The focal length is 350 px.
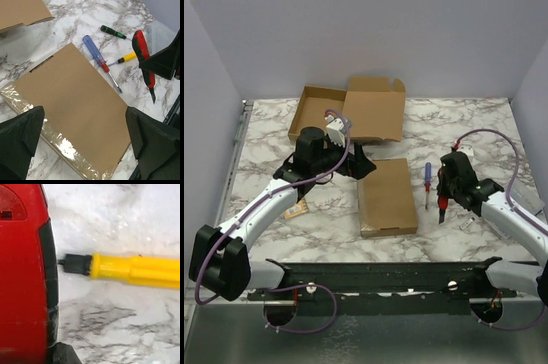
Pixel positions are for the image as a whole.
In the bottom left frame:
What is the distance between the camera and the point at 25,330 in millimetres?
126

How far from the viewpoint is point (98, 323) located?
0.818 feet

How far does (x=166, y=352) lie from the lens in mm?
255

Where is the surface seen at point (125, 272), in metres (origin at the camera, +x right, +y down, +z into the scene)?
(0.023, -0.001, 0.235)

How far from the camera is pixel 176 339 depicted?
0.256 m

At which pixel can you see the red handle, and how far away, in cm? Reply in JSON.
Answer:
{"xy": [8, 323], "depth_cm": 12.4}

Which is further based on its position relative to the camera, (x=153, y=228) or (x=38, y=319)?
(x=153, y=228)

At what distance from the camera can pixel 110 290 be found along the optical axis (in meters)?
0.250

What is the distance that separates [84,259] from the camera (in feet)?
0.762

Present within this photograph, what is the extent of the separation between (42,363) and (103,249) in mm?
130

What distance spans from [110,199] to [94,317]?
8.3 centimetres

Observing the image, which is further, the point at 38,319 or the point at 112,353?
the point at 112,353

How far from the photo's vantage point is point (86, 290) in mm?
248

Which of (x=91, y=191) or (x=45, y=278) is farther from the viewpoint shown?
(x=91, y=191)

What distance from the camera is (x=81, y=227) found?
0.811 feet

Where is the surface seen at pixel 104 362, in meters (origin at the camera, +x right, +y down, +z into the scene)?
(0.010, 0.065, 0.250)

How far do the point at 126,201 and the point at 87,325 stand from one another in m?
0.091

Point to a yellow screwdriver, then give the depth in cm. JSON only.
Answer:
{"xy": [147, 270], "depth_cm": 23.7}

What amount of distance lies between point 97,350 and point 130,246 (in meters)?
0.077
